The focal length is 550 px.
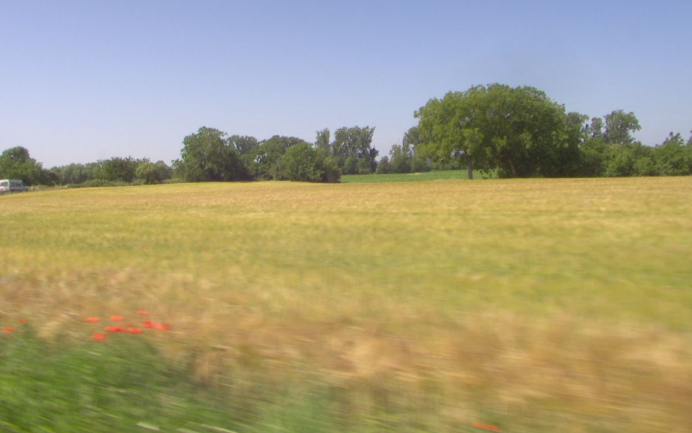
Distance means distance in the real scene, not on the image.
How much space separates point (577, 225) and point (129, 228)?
1312 centimetres

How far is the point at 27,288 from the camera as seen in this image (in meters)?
6.52

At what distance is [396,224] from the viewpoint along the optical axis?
1577 centimetres

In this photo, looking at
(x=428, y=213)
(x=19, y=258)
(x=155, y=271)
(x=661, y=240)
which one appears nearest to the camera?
(x=155, y=271)

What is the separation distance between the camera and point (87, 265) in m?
9.21

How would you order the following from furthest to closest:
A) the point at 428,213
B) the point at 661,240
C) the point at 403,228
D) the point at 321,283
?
the point at 428,213, the point at 403,228, the point at 661,240, the point at 321,283

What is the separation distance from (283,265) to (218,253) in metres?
1.88

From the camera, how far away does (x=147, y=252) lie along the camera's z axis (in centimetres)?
1144

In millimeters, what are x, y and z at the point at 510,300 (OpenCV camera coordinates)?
(1858, 915, 6622)

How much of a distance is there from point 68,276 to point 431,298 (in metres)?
5.22

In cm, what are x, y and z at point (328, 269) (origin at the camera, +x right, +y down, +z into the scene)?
(-33, 89, 970)

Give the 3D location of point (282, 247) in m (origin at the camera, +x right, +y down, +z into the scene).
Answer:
(-1.43, 0.66, 12.34)

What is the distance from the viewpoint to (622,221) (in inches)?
598

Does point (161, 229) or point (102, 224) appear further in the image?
point (102, 224)

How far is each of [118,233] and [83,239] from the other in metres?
0.98

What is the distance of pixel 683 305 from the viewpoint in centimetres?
647

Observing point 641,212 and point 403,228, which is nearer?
point 403,228

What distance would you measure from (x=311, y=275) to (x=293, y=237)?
19.0ft

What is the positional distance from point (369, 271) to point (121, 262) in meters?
4.39

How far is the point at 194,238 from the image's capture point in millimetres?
13877

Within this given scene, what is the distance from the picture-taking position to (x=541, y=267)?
9044mm

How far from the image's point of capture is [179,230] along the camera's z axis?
15.6 metres

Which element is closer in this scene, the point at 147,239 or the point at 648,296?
the point at 648,296
